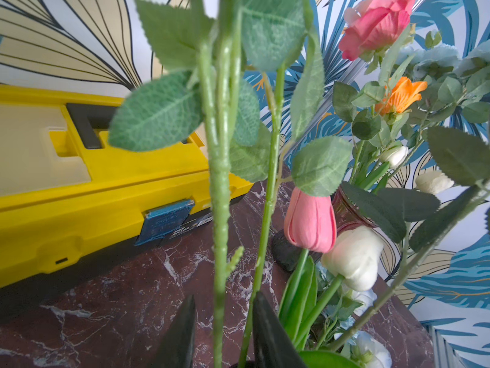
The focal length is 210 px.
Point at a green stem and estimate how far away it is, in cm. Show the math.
Pixel: (329, 292)
Endpoints: (297, 339), (340, 275)
Apparent size = √((340 − 297)² + (339 − 275)²) = 77 px
Actual size ≈ 5.1 cm
Distance from the camera = focal length × actual size ÷ apparent size = 210 × 5.1 ÷ 77 = 13.9 cm
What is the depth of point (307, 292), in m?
0.143
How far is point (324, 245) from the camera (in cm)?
14.0
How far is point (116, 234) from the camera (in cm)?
19.5
